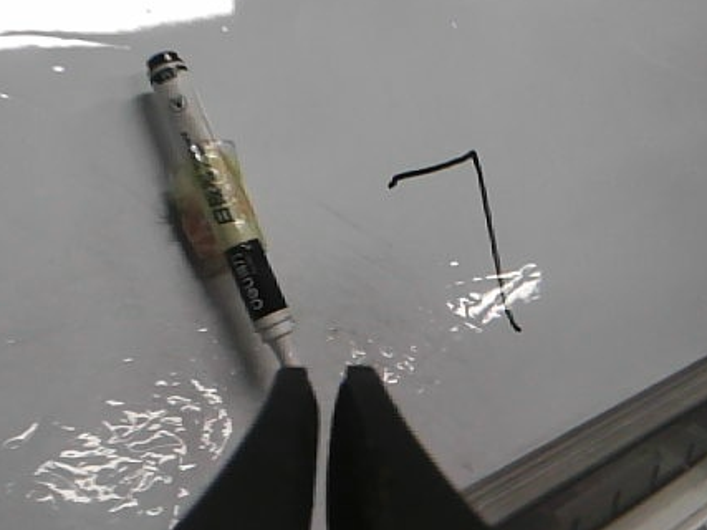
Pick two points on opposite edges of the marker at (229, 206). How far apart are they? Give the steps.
Real span ≈ 1.7 cm
Edges: (207, 216), (248, 199)
Apparent span = √((248 - 207)² + (216 - 199)²) = 44 px
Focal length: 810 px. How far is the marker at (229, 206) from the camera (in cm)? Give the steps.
Distance = focal length · real span / apparent span = 810 · 1.7 / 44 = 31.3 cm
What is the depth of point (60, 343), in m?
0.28
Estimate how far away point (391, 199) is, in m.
0.36
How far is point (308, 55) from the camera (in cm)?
36.3
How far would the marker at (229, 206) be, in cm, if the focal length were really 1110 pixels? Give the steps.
Distance = focal length · real span / apparent span = 1110 · 1.7 / 44 = 42.9 cm
